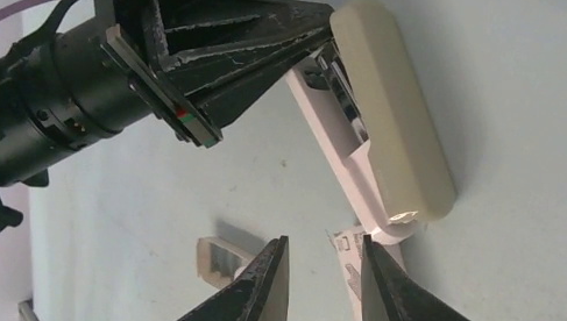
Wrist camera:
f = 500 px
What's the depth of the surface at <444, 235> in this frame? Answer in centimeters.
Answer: 22 cm
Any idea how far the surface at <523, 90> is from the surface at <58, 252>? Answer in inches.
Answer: 25 in
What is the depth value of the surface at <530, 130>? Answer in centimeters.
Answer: 19 cm
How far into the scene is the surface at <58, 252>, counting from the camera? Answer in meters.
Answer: 0.68 m
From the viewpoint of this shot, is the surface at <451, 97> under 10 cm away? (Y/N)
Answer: N
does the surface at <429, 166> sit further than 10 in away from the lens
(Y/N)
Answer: N
